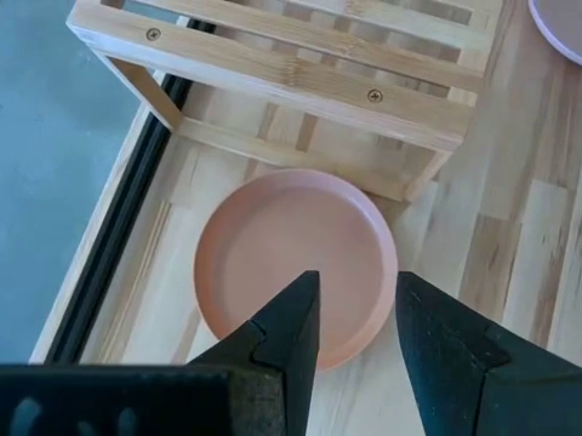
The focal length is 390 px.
Prompt: From this vantage point, how far off is the point at (x=393, y=417) (centimeters)? Reply in plain English.
Response: Depth: 33.7 centimeters.

Prompt: What's the depth of the point at (x=405, y=284) in this frame (centimeters)? Reply in plain English.
Response: It's roughly 9.6 centimeters from the lens.

Prompt: Quick one: how much further out is the point at (x=354, y=417) than the point at (x=269, y=35) (centimeters)? Reply in plain English.
Response: Something like 10.4 centimeters.

Prompt: Tell me the distance between the camera and the point at (x=542, y=42). Answer in centimeters. Reply in plain English.
Response: About 39.6 centimeters.

Prompt: What depth would a depth sensor at the camera report for the point at (x=366, y=139) (centimeters)? Reply in plain English.
Response: Around 39.5 centimeters.

Prompt: Need depth of the point at (x=334, y=252) from the camera. Answer in centimeters. Reply in plain English.
Response: Depth: 37.2 centimeters.

